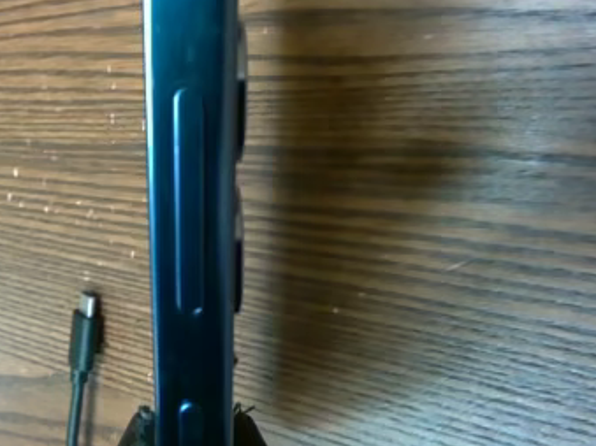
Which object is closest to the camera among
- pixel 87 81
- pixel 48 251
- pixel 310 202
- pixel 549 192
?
pixel 549 192

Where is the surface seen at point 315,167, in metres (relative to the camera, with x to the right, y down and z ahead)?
(0.004, -0.014, 0.153)

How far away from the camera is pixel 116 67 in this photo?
172 millimetres

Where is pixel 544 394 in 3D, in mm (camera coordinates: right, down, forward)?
(56, 40, 141)

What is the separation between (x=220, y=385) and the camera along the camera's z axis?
2.35 inches

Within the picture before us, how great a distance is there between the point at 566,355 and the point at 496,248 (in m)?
0.028

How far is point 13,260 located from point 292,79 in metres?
0.136

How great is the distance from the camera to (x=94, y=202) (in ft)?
0.612

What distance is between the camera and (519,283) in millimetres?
138

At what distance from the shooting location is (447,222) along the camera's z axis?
14.2 centimetres

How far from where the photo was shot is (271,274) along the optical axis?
0.164 meters

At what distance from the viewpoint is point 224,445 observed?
63 mm

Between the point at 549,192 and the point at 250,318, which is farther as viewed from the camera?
the point at 250,318

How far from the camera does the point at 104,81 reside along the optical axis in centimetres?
17.5

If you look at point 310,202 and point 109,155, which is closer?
point 310,202

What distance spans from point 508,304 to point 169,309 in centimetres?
10.4

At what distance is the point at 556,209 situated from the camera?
0.132 meters

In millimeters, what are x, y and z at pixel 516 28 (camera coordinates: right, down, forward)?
(45, -41, 128)

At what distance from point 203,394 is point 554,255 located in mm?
100

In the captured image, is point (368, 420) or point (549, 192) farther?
point (368, 420)

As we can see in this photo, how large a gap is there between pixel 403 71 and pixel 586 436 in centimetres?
9.3

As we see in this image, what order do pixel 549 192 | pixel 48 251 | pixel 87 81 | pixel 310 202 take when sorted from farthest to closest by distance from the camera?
pixel 48 251
pixel 87 81
pixel 310 202
pixel 549 192
